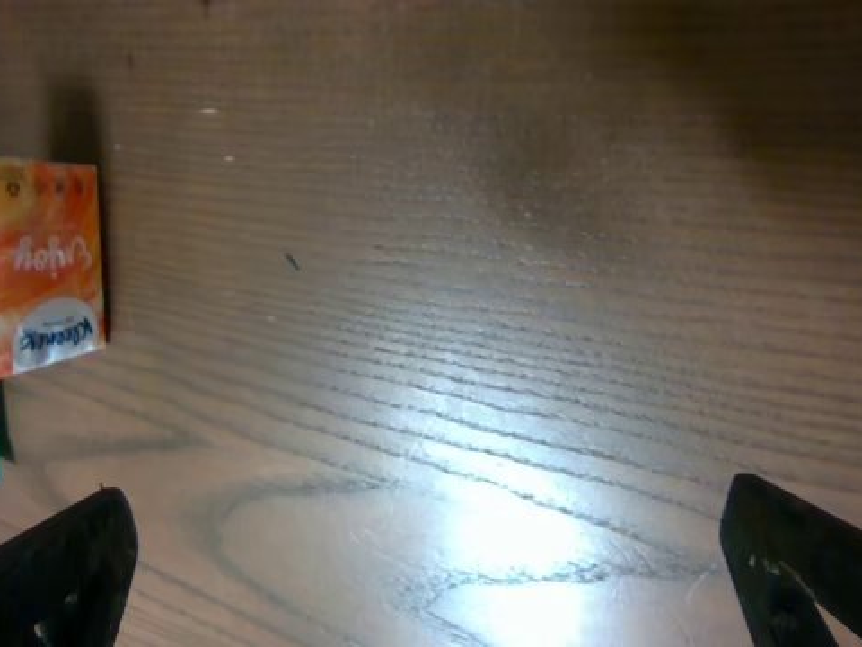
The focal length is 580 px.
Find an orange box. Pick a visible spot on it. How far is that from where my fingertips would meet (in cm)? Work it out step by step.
Where the fingertips would meet: at (415, 535), depth ≈ 9.5 cm
Orange box: at (9, 209), depth ≈ 19.4 cm
Forward = object depth - fingertip depth = 19.4 - 9.5 = 9.9 cm
Right of the fingertips ≈ -13.6 cm
Down from the fingertips ≈ -7.2 cm
Total distance = √(forward² + right² + down²) = √(9.9² + (-13.6)² + (-7.2)²) = 18.3 cm
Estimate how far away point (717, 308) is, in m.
0.165
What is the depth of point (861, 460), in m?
0.161
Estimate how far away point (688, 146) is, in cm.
15.9
